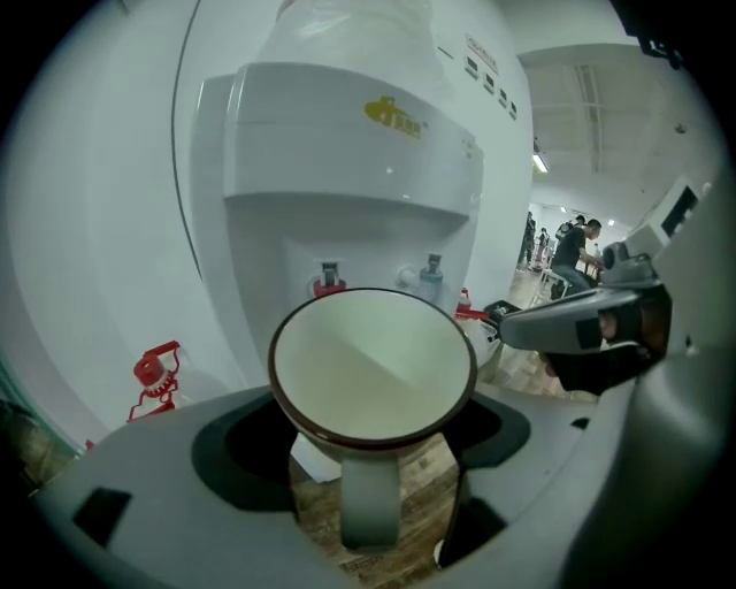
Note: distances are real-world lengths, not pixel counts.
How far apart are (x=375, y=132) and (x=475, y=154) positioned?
0.447 feet

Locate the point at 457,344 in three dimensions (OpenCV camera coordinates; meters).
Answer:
(0.051, 0.029, 0.090)

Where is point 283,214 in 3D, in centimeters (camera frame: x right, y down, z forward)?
(-6.3, -5.9, 11.5)

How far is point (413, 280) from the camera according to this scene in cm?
21.8

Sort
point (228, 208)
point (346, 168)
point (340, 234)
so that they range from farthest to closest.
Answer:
point (340, 234) → point (346, 168) → point (228, 208)

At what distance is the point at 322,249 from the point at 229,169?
97mm

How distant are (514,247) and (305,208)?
1.361m

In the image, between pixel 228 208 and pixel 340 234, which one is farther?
pixel 340 234

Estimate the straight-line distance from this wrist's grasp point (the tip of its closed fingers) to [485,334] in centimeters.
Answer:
58.4

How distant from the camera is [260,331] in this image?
5.46 inches

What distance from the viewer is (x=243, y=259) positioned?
11.0 centimetres

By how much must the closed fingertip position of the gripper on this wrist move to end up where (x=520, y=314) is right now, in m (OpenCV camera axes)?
(0.114, -0.037, 0.002)

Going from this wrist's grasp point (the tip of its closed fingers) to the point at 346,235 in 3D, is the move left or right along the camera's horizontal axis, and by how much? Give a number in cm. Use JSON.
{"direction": "left", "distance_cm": 2.8}

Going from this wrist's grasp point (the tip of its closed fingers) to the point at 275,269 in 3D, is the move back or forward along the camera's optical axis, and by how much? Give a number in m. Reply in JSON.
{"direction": "forward", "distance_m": 0.028}

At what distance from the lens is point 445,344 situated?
0.094 meters

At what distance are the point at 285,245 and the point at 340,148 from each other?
3.43 inches

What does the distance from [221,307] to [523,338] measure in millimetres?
233

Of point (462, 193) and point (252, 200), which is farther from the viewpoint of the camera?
point (462, 193)

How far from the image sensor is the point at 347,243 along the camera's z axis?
16.5cm

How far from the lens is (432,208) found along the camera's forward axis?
0.511ft

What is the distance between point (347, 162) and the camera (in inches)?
4.17

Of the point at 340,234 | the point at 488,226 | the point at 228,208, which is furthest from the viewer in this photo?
the point at 488,226

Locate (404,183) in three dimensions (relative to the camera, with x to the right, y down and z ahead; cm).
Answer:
(3.1, -9.4, 13.0)

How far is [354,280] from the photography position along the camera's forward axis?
0.186 metres

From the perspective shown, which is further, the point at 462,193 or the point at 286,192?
the point at 462,193

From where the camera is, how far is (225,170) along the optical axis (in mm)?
75

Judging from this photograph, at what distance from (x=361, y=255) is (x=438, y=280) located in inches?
3.42
